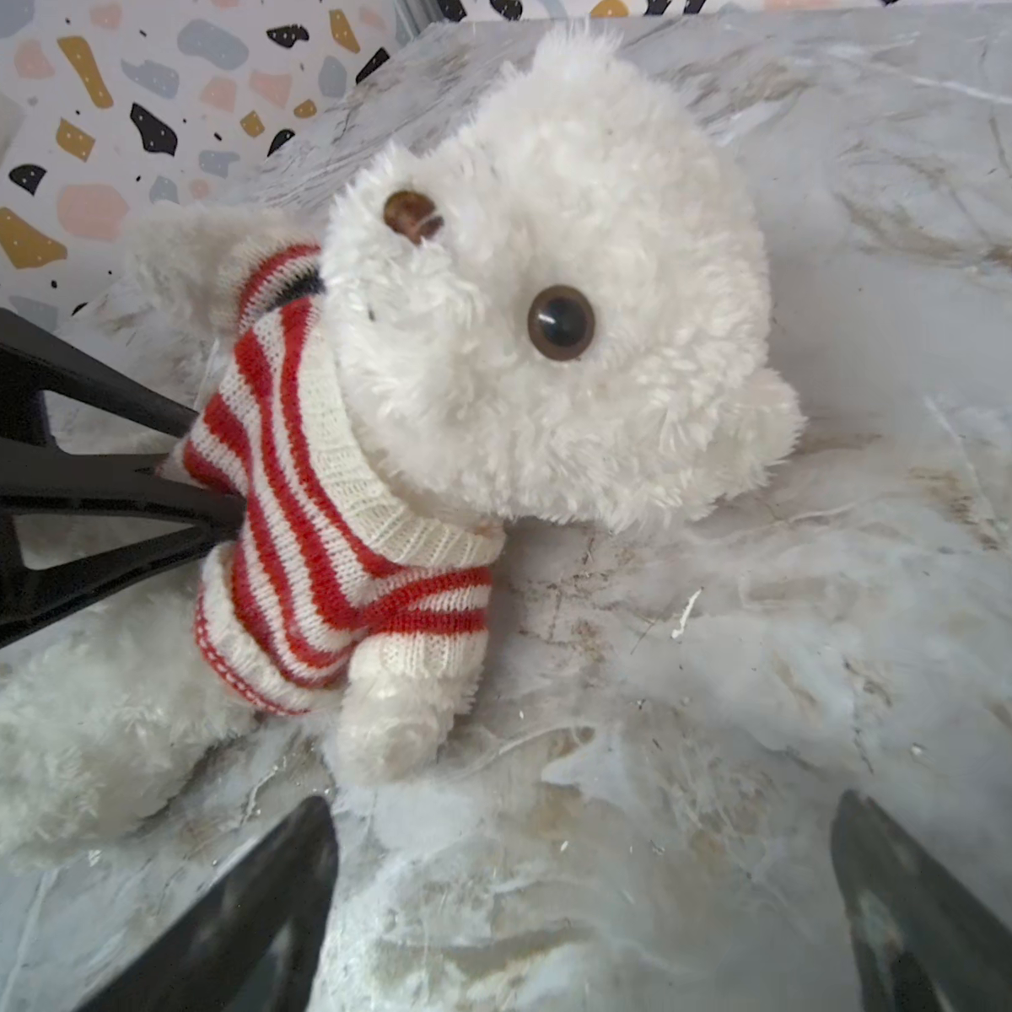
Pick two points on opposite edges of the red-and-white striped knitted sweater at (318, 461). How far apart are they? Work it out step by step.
Physical size: about 12.3 cm
Opposite edges: (268, 256), (362, 641)
Size in pixels = sqrt((362 - 268)^2 + (641 - 256)^2) = 396 px
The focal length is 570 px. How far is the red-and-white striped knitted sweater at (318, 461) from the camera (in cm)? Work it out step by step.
Depth = focal length * physical size / size in pixels = 570 * 12.3 / 396 = 17.7 cm
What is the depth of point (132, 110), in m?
0.541
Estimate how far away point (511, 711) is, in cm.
19.6
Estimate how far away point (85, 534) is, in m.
0.172
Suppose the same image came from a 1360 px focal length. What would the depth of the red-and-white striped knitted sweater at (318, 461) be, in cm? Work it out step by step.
Depth = focal length * physical size / size in pixels = 1360 * 12.3 / 396 = 42.2 cm
